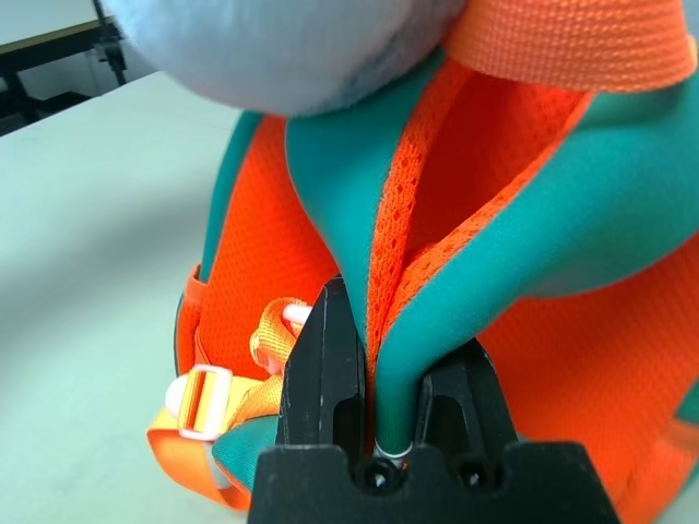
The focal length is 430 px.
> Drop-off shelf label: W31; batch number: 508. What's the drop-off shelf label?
W31
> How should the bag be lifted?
Grip the padded straps firmly and lift slowly so the bag doesn't swing.
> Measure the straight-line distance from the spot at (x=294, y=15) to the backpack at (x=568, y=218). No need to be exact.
60 mm.
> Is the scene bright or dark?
Fairly bright
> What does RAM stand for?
Random access memory
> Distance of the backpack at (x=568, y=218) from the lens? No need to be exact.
73 mm.
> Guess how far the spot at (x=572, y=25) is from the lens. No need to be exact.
71 mm.
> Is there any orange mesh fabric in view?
Yes, there is orange mesh fabric in view.
